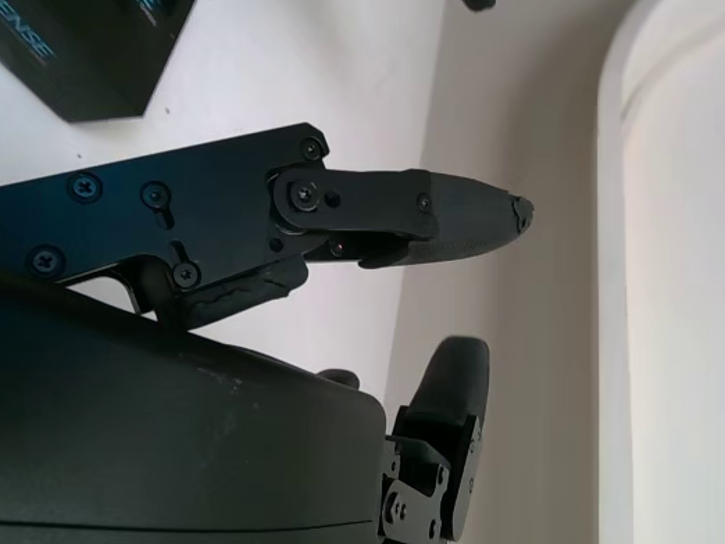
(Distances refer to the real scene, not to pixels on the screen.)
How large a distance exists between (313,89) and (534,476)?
0.437m

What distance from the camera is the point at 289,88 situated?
0.387 m

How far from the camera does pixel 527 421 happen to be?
1.932ft

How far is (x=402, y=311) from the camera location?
0.661 metres

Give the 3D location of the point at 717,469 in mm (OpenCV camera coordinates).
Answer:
(354, 197, 557)

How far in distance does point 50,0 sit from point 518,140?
0.630 m

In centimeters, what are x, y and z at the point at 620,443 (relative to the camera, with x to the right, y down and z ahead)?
(23.5, 15.7, 50.7)

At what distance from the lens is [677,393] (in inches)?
23.07

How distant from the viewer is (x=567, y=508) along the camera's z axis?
54.6 centimetres

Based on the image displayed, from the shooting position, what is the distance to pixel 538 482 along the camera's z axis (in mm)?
564

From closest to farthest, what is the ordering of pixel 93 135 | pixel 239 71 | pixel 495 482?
pixel 93 135 → pixel 239 71 → pixel 495 482

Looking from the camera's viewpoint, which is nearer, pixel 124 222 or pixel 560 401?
pixel 124 222

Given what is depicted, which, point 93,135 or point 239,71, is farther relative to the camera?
point 239,71

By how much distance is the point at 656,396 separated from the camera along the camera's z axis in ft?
1.933

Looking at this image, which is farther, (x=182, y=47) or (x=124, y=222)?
(x=182, y=47)

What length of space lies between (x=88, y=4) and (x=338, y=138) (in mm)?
310

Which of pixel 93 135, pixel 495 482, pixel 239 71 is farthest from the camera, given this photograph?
pixel 495 482

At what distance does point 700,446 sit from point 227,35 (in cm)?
58.6

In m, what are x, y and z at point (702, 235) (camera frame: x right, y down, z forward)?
(0.384, -0.042, 0.627)

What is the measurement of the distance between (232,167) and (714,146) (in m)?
0.731

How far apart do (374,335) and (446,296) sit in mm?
118

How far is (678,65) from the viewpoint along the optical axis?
70.5cm

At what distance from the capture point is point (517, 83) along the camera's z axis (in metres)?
0.740
